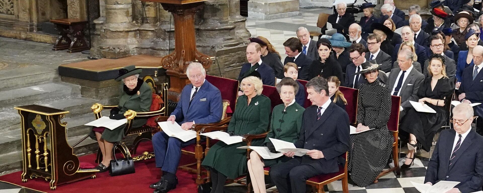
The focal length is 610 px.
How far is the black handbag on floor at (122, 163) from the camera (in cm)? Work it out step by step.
Edge pixels: (119, 141), (119, 175)
True span ≈ 33.6 cm
Span in pixels = 175 − 141 = 34 px
Depth = focal length × true span ÷ span in pixels = 610 × 33.6 ÷ 34 = 602.8 cm
